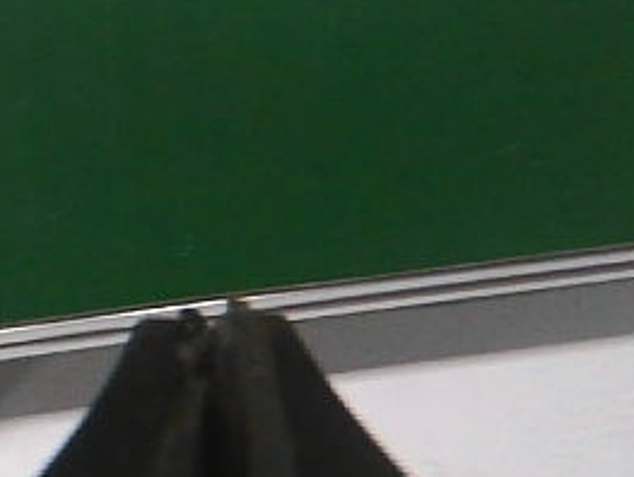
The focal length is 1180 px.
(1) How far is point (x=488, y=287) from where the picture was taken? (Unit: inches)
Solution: Roughly 15.4 in.
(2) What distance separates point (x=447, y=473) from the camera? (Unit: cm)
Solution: Approximately 42.2 cm.
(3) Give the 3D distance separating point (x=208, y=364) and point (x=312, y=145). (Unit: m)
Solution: About 0.289 m.
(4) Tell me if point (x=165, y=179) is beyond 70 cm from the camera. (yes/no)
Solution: No
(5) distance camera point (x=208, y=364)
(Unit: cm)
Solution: Its depth is about 11.2 cm.
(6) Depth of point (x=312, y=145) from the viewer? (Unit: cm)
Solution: Approximately 39.8 cm.
